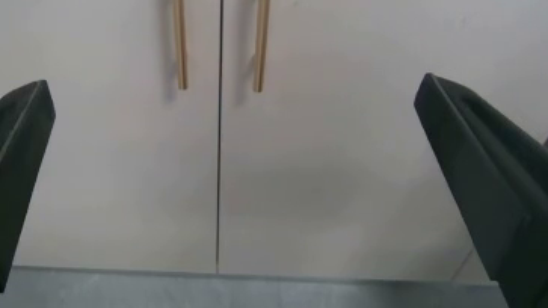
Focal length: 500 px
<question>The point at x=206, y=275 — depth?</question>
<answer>About 896 millimetres</answer>
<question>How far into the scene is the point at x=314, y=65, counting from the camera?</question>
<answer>About 500 millimetres</answer>
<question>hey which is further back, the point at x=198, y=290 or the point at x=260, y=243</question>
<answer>The point at x=198, y=290</answer>
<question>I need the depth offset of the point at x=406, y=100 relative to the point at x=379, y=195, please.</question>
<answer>About -121 millimetres</answer>
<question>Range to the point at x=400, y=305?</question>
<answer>About 927 millimetres</answer>
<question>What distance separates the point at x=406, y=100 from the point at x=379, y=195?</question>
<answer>About 164 millimetres</answer>
